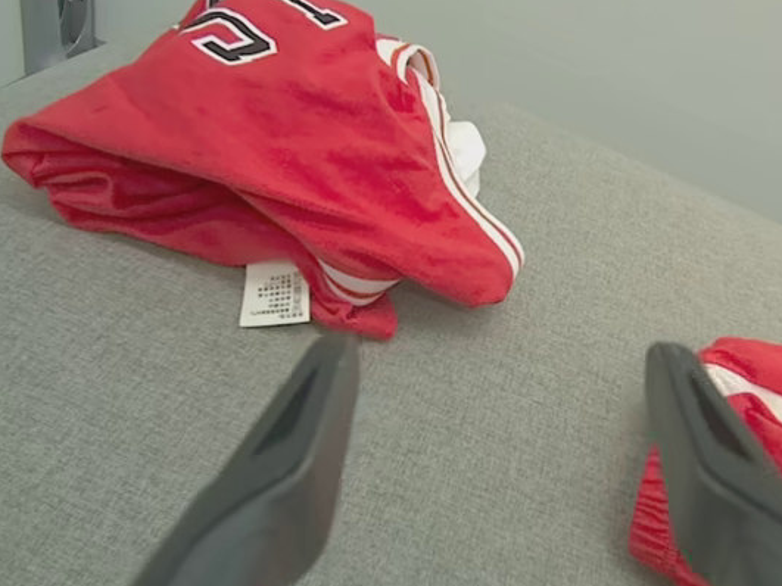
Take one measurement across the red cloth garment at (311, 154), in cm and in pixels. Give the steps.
Physical size ≈ 16.5 cm
Edges: (108, 74), (509, 232)
Apparent size = √((509 − 108)² + (232 − 74)²) = 431 px
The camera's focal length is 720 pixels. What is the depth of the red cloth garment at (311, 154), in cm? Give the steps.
Depth = focal length × physical size / apparent size = 720 × 16.5 / 431 = 27.6 cm
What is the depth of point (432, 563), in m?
0.228
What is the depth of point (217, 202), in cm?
27.8
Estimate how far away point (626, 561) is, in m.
0.249
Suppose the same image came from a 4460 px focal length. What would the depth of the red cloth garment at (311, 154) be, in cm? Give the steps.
Depth = focal length × physical size / apparent size = 4460 × 16.5 / 431 = 170.7 cm
